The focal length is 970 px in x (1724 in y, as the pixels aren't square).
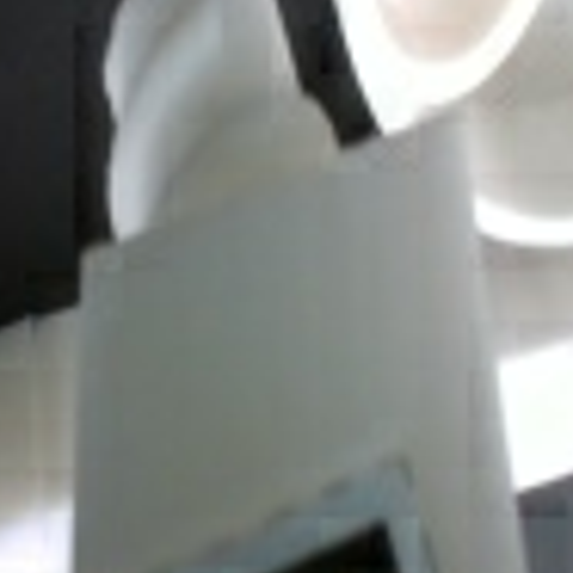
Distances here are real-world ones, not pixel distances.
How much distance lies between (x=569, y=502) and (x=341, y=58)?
3.92 inches

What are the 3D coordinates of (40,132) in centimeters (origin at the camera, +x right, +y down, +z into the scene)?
(-4.4, -1.5, 17.1)

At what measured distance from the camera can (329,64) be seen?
18.1 cm

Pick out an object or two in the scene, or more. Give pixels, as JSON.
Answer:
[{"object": "held leg", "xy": [304, 483]}]

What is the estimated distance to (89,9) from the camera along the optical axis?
0.17 m

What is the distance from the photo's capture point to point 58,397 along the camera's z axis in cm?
17.4

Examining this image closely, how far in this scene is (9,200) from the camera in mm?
174

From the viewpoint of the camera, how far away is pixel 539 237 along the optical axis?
169mm

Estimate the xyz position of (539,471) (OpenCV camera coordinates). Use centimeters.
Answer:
(4.8, 2.0, 18.7)

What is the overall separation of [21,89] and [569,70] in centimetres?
9.8

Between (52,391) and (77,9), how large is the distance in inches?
1.54

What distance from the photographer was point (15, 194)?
0.17m

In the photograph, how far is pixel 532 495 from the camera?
9.35 inches

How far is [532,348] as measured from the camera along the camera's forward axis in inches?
6.95
